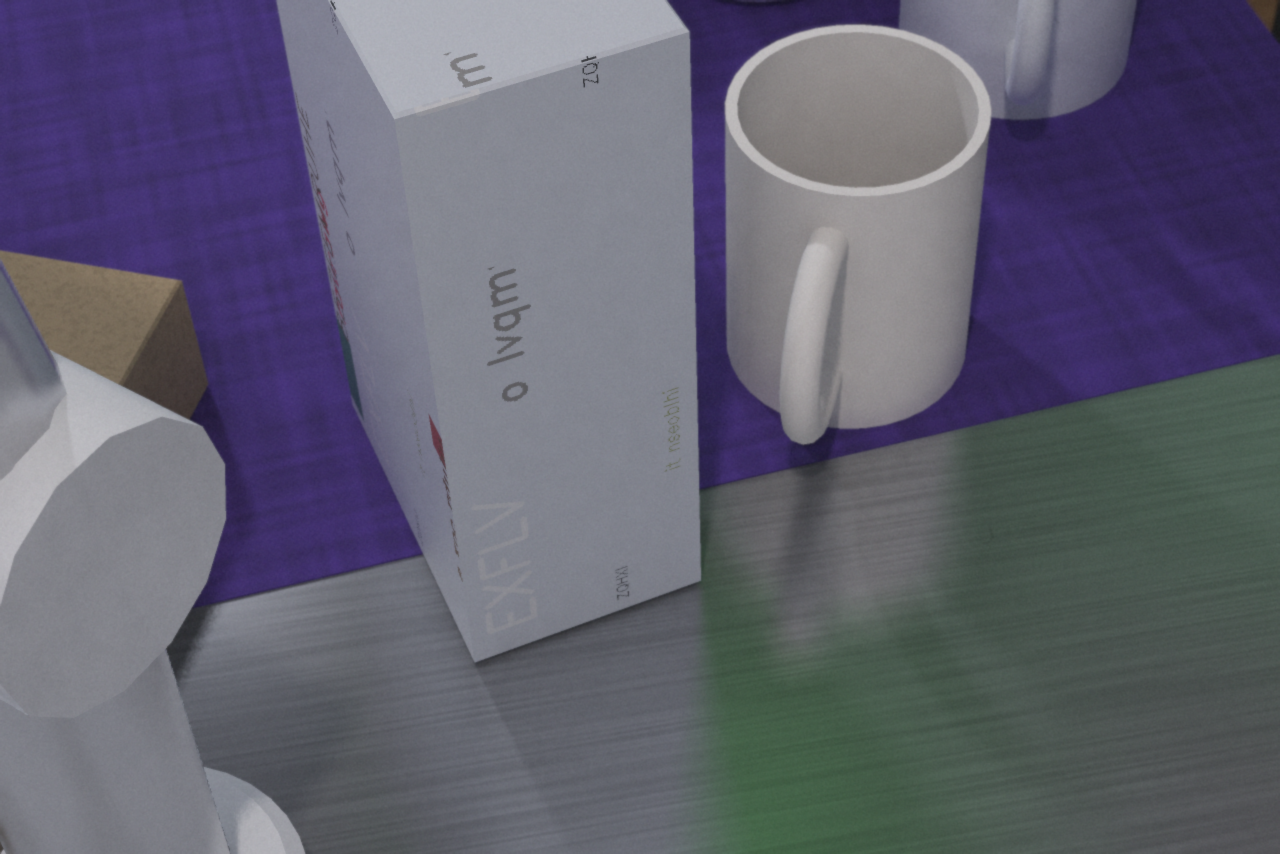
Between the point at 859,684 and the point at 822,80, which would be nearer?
the point at 859,684

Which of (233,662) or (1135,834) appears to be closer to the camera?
(1135,834)

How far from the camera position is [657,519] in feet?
1.780

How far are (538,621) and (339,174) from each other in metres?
0.122

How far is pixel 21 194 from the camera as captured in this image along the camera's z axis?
0.676 m

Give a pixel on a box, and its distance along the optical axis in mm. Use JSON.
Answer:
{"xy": [515, 289], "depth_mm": 469}

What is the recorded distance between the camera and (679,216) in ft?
1.553

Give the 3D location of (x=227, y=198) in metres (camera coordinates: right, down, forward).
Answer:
(-0.124, -0.068, 0.672)

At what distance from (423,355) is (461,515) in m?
0.049

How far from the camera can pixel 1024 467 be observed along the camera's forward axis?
59.1 centimetres

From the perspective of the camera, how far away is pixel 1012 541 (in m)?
0.574

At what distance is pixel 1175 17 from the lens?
0.715 metres

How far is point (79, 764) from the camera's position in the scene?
40.2 cm

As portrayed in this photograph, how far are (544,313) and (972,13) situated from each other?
23.9 cm

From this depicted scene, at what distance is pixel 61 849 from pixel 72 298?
0.203m

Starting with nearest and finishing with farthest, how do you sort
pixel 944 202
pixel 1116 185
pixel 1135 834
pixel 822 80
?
pixel 1135 834, pixel 944 202, pixel 822 80, pixel 1116 185

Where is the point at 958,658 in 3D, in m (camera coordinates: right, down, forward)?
(0.078, 0.057, 0.550)

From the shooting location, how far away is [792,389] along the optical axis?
1.775ft
